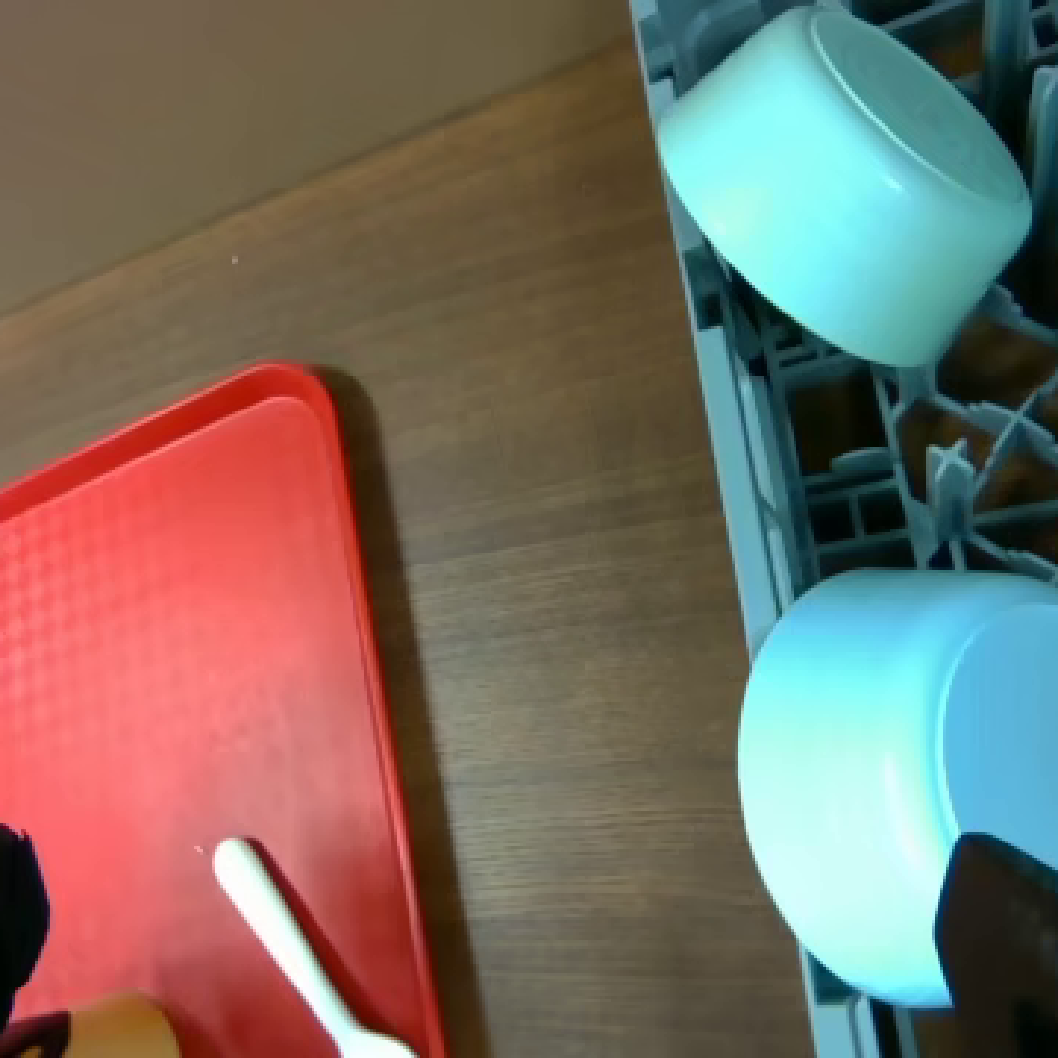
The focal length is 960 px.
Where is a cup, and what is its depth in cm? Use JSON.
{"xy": [847, 180], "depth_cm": 25.4}
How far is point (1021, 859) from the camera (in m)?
0.08
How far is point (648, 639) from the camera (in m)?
0.38
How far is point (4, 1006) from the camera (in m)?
0.09
